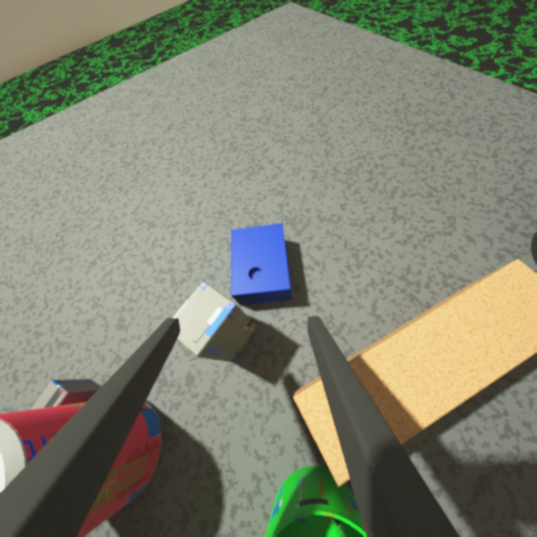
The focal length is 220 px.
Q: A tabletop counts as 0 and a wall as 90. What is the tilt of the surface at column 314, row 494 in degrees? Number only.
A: 88
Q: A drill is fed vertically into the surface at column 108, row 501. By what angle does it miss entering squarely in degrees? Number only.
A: 90
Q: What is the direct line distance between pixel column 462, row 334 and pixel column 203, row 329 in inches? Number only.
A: 6.5
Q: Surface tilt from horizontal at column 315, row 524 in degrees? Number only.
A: 0
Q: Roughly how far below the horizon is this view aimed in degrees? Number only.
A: 64
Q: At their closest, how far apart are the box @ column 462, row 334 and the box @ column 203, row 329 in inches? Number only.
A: 2.3
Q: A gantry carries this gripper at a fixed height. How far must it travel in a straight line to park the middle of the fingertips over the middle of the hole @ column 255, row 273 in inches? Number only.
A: 2.3
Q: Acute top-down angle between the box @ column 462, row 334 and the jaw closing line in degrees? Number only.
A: 27
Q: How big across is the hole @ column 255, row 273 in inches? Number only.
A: 0.5
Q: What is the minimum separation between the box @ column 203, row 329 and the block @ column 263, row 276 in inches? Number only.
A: 0.3
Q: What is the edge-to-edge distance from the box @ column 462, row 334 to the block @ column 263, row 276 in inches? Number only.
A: 2.8
